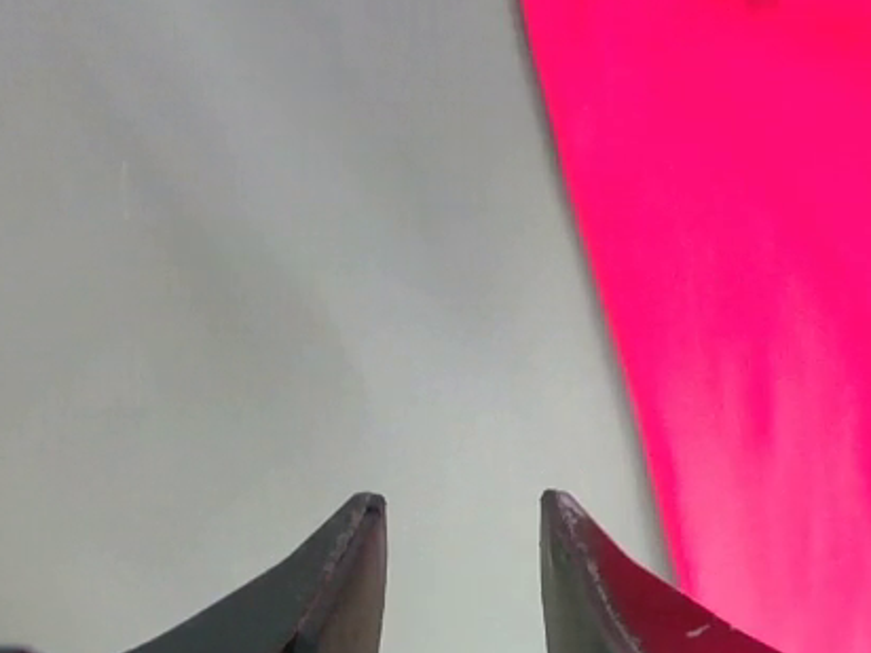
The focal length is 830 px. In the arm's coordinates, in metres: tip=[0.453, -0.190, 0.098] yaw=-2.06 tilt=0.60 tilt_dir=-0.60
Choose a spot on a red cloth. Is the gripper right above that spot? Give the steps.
Red cloth: pixel (836, 115)
Going straight down, the gripper lands at: (441, 400)
Offset right in the picture: about 0.095 m
Offset up in the picture: about 0.072 m
Picture right, in the arm's axes = (cos(yaw), sin(yaw)) = (cos(-2.06), sin(-2.06)) = (-0.470, -0.883)
Picture up, in the arm's axes = (-sin(yaw), cos(yaw)) = (0.883, -0.470)
Move = offset right * picture right + offset up * picture up = 0.095 * (-0.470, -0.883) + 0.072 * (0.883, -0.470) = (0.019, -0.118) m
New position = tip + move = (0.453, -0.190) + (0.019, -0.118) = (0.472, -0.308) m
Distance to move = sqrt(0.019^2 + (-0.118)^2) = 0.120 m
Lined up (within 0.02 m)? 0.120 >= 0.02, so no
